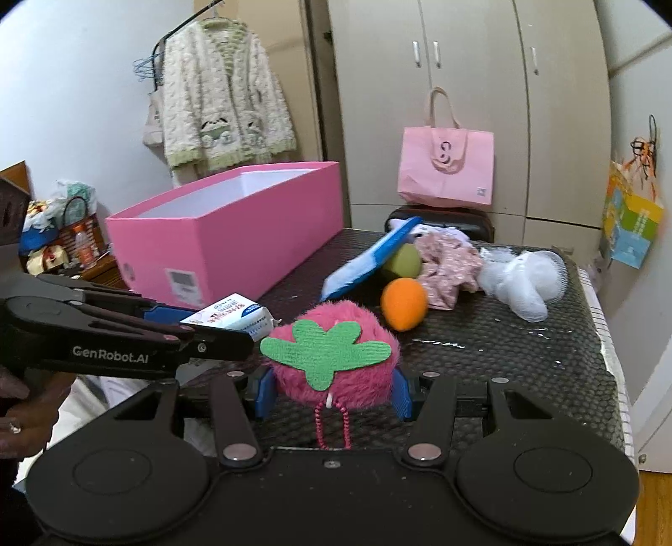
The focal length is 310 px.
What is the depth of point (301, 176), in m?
0.365
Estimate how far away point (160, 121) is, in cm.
120.4
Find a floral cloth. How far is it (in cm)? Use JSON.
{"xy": [449, 260], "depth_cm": 28.0}
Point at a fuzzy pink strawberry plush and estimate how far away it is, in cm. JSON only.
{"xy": [332, 357], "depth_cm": 12.3}
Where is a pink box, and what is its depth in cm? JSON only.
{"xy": [227, 235], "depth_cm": 27.5}
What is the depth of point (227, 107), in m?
0.979
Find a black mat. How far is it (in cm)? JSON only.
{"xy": [503, 336], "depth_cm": 23.6}
